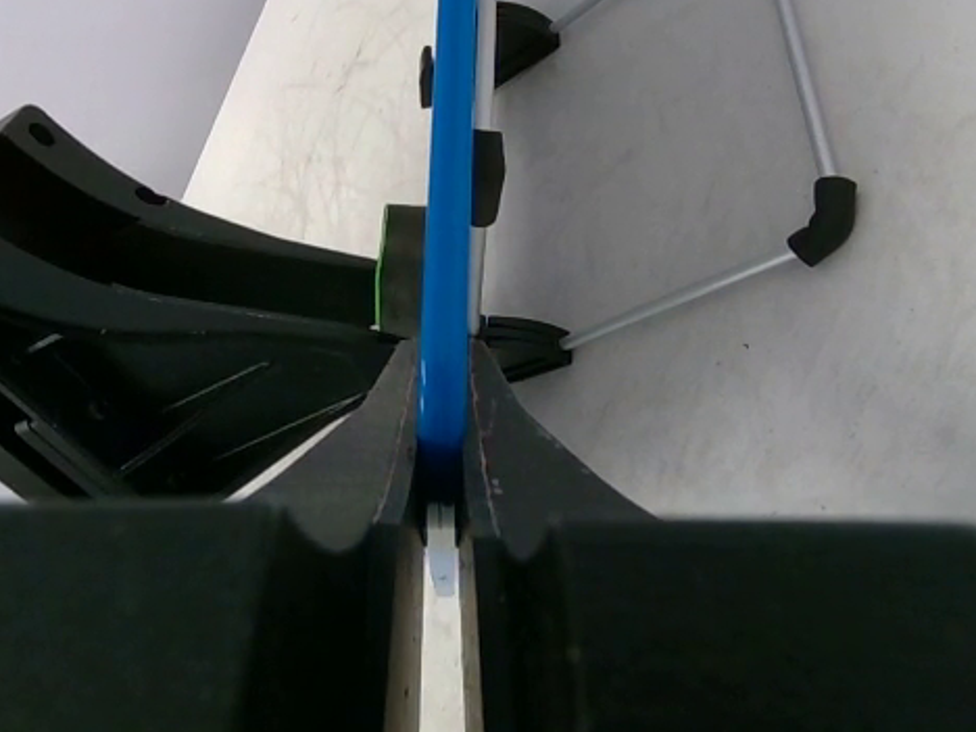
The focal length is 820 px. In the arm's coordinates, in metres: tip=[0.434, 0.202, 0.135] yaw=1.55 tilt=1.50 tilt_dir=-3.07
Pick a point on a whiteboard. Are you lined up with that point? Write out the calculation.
Whiteboard: pixel (676, 111)
Going straight down, the gripper lands at: (800, 489)
Offset right in the image ≈ -0.010 m
Offset up in the image ≈ 0.138 m
Image right, in the arm's axes = (cos(yaw), sin(yaw)) = (cos(1.55), sin(1.55)) = (0.021, 1.000)
Image up, in the arm's axes = (-sin(yaw), cos(yaw)) = (-1.000, 0.021)
Move = offset right * image right + offset up * image up = -0.010 * (0.021, 1.000) + 0.138 * (-1.000, 0.021) = (-0.138, -0.007) m
Goal = tip + move = (0.434, 0.202) + (-0.138, -0.007) = (0.296, 0.195) m
Distance to move = sqrt((-0.138)^2 + (-0.007)^2) = 0.138 m
Lined up (within 0.02 m)? 0.138 >= 0.02, so no
